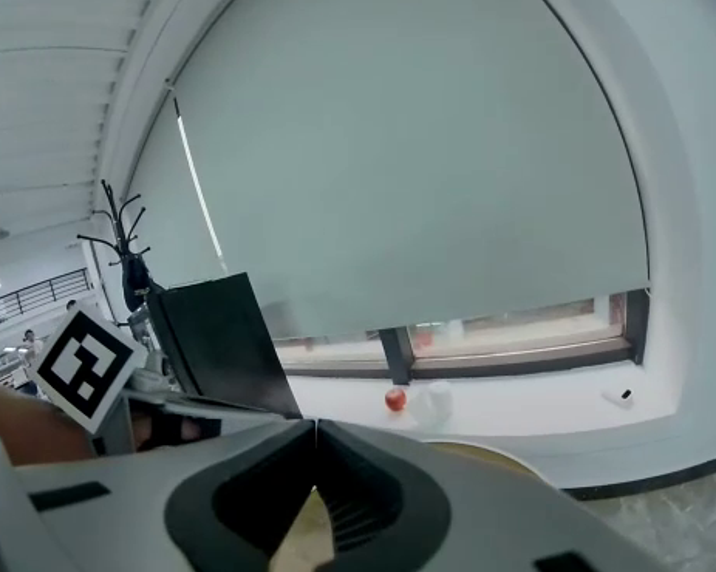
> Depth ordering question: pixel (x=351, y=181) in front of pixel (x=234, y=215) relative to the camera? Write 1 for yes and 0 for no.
1
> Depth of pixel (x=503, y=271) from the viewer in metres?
0.643 metres.
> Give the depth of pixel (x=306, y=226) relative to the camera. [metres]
I'd say 0.899 metres.
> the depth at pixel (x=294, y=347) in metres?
Around 1.668 metres.
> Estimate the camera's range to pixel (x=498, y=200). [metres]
Around 0.604 metres.
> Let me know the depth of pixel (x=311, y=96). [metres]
Somewhere near 0.741 metres.
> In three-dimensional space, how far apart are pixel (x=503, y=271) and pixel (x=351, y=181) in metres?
I'd say 0.551 metres.
